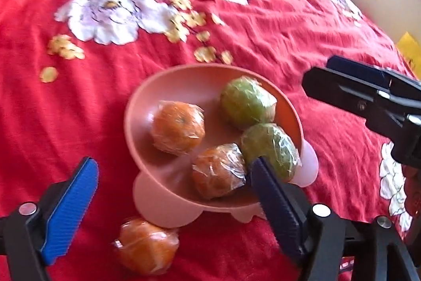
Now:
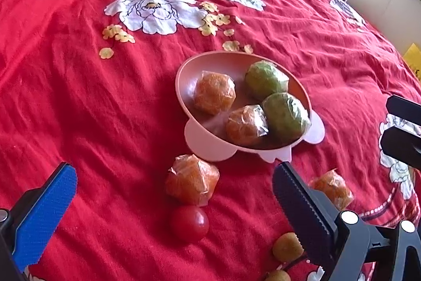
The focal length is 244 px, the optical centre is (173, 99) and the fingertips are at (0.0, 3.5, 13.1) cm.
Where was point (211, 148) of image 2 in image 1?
[168, 211]
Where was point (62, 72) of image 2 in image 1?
out of view
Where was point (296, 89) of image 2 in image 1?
[284, 114]
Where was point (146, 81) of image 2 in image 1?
[92, 113]
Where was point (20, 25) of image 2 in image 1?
out of view
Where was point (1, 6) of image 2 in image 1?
out of view
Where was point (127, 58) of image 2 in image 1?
[70, 83]
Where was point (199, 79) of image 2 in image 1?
[157, 113]
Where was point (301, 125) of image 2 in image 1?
[290, 172]
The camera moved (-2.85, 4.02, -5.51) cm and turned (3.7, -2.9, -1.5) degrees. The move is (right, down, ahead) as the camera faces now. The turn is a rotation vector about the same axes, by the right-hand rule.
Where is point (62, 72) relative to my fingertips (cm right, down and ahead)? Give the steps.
Same point in image 1: out of view, so can't triangulate
Estimated depth ≈ 23.9 cm
Right of the camera ≈ -11.8 cm
Down from the camera ≈ -2.8 cm
Offset = (right, down, depth) - fingertips = (-11.8, -2.8, 23.9) - (0.0, 3.5, 13.1) = (-11.8, -6.3, 10.8) cm
Between the fingers? no
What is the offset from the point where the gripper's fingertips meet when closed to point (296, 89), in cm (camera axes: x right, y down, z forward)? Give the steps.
Same point in image 1: (284, 114)
Lens distortion: noticeable, but triangulation still works here
Corrected for the turn = (284, 114) rotated by (-3.7, 2.9, 1.5) degrees = (299, 134)
Parallax in y = 134 - 89 = 45 px
Pixels from centre = 134 - 99 = 35 px
Depth = (focal length × move down - pixels from centre × move ahead) / parallax = (244 × 4.02 - 35 × (-5.51)) / 45 = (980.88 - (-192.85)) / 45 = 1173.73 / 45 = 26.1 cm
Right of the camera ≈ 14.5 cm
Down from the camera ≈ -1.2 cm
Offset = (right, down, depth) - fingertips = (14.5, -1.2, 26.1) - (0.0, 3.5, 13.1) = (14.5, -4.7, 13.0) cm
Between the fingers? no
